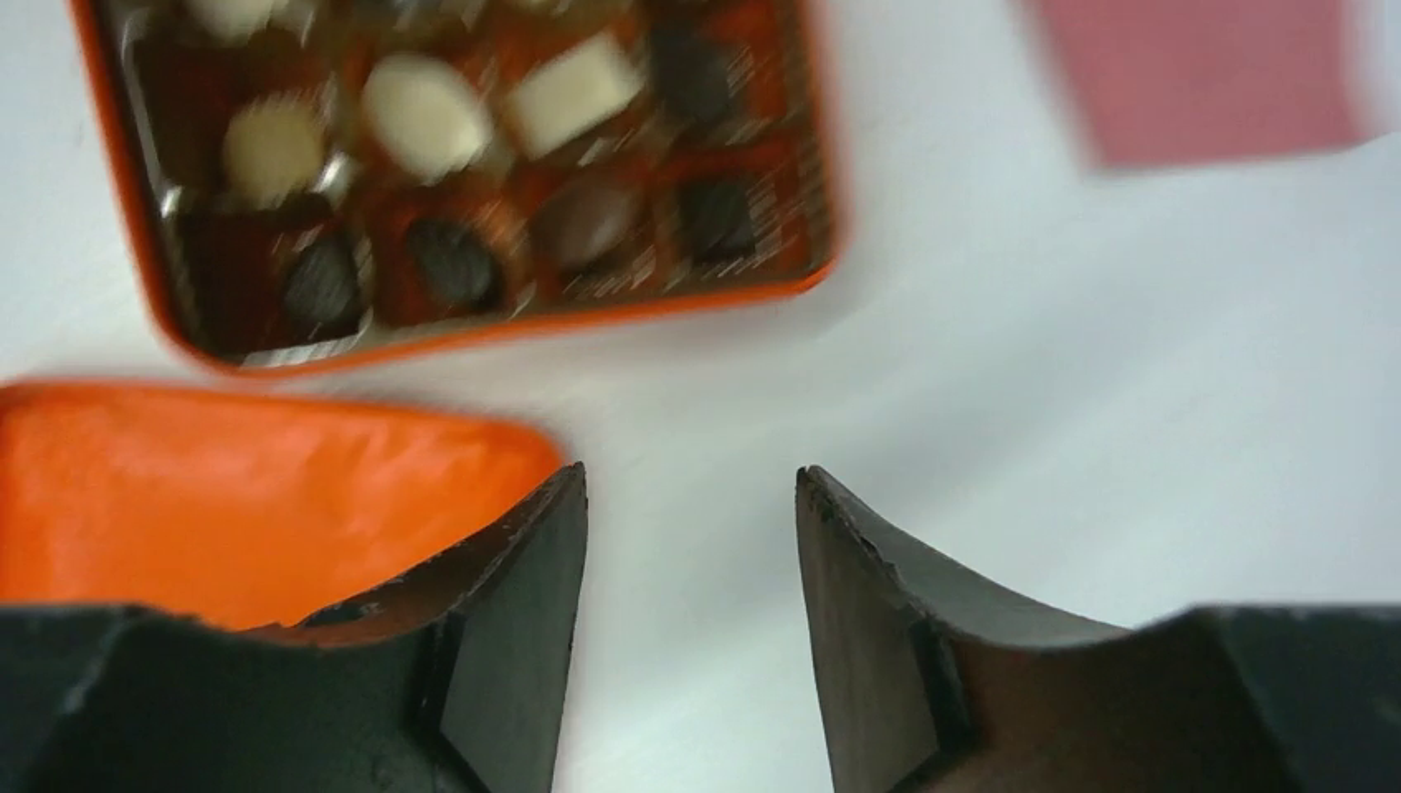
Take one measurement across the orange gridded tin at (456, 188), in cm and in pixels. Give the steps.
True size ≈ 18.3 cm
Endpoints: (118, 188), (831, 188)
Size in pixels = 831 − 118 = 713 px
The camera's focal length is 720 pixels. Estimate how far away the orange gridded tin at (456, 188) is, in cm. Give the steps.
Distance = focal length × true size ÷ size in pixels = 720 × 18.3 ÷ 713 = 18.5 cm
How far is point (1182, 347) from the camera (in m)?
0.276
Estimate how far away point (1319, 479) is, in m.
0.292
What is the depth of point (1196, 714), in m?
0.036
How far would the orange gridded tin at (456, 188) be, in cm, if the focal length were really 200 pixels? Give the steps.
Distance = focal length × true size ÷ size in pixels = 200 × 18.3 ÷ 713 = 5.1 cm
